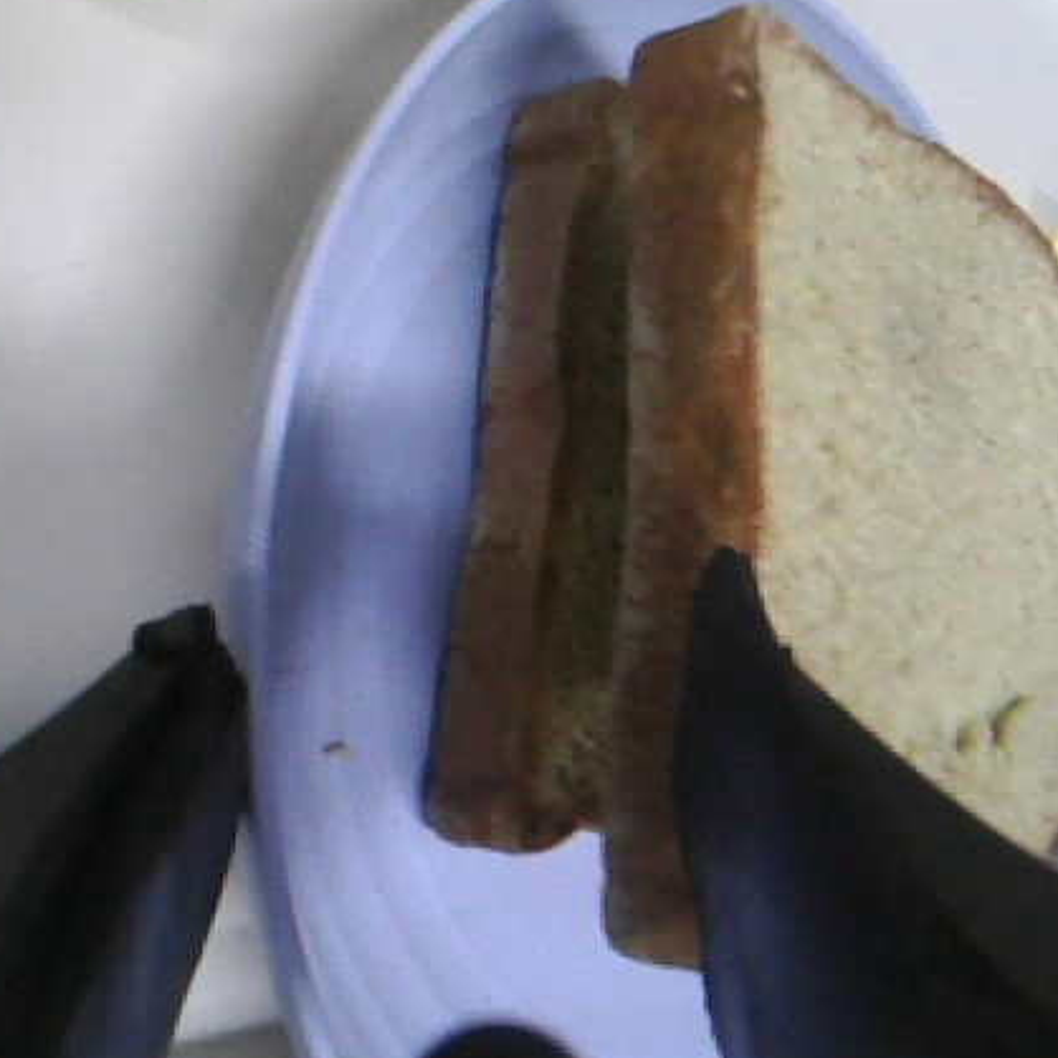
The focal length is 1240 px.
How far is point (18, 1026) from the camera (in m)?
0.07
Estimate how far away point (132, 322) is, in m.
0.17
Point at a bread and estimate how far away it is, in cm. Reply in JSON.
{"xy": [517, 768], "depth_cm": 16.6}
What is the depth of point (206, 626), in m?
0.11
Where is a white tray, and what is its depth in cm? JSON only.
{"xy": [3, 203], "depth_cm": 16.2}
